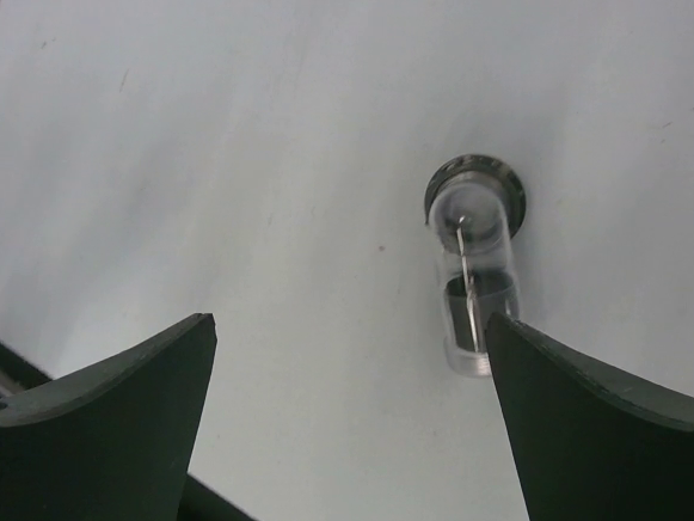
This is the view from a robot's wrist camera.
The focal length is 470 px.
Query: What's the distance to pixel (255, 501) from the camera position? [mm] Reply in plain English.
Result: Pixel (255, 501) sits 389 millimetres from the camera.
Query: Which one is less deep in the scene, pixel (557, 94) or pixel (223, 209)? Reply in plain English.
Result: The nearer to the camera, of pixel (557, 94) and pixel (223, 209), is pixel (557, 94).
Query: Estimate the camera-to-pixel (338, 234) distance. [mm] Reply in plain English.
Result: The range from the camera to pixel (338, 234) is 387 millimetres.
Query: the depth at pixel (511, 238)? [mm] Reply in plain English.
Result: The distance from the camera to pixel (511, 238) is 318 millimetres.
